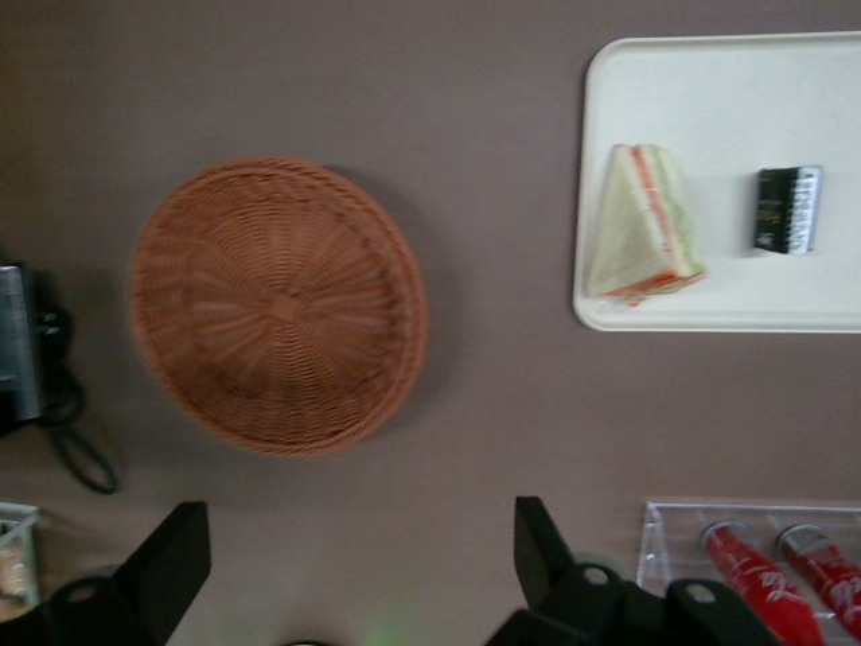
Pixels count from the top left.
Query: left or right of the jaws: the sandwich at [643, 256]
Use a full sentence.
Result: The lateral correction needed for the sandwich at [643, 256] is to the right.
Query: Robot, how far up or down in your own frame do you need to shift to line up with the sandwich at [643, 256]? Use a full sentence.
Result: Viewed through the wrist-mounted camera, the sandwich at [643, 256] is displaced vertically from the gripper's boresight by 6.7 cm up.
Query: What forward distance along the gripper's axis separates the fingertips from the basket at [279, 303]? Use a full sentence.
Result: The approach depth from the fingertips to the basket at [279, 303] is about 38.5 cm.
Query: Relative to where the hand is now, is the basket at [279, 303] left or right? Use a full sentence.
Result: From the hand's current position, the basket at [279, 303] is to the left.
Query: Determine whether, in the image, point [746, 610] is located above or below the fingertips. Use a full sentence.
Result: In the image, point [746, 610] is below the fingertips.
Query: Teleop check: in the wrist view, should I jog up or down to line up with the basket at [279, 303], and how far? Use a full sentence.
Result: In the end effector's frame, the basket at [279, 303]'s up/down displacement from the approach line is 1.6 cm up.
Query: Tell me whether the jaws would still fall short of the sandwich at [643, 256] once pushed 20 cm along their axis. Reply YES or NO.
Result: YES
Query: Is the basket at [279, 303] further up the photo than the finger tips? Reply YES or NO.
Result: YES.
